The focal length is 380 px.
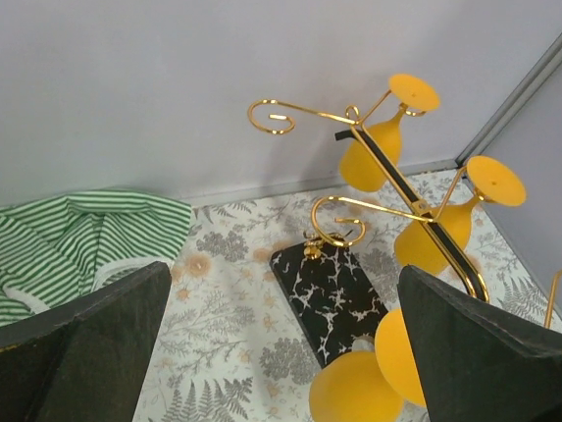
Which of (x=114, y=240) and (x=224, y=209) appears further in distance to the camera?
(x=224, y=209)

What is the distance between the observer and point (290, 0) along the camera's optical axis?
449 mm

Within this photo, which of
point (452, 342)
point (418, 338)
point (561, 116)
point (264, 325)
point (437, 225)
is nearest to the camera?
point (452, 342)

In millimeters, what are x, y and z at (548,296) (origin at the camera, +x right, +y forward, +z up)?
(510, 701, -163)

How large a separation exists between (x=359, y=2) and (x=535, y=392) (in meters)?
0.510

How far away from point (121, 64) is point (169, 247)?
27.6 centimetres

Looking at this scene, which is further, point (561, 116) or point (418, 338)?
point (561, 116)

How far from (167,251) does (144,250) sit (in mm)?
34

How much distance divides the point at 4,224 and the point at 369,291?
1.848 feet

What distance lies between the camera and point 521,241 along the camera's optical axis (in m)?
0.799

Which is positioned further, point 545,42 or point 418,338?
point 545,42

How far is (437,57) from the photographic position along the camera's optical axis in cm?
60.8

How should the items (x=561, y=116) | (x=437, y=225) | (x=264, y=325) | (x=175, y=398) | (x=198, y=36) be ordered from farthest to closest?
(x=561, y=116) → (x=264, y=325) → (x=175, y=398) → (x=198, y=36) → (x=437, y=225)

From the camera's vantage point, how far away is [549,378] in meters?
0.062

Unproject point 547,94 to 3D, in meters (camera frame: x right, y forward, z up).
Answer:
(0.511, 0.718, 0.222)

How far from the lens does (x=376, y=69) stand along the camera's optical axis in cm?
58.5

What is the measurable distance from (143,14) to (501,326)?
44.4 cm

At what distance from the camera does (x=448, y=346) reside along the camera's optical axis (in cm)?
10.2

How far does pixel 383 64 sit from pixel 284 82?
15.8 cm

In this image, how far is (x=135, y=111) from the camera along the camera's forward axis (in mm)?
506

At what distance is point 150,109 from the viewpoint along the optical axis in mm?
510

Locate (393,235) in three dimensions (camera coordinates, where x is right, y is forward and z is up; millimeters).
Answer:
(215, 722, -46)

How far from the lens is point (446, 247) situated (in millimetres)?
365
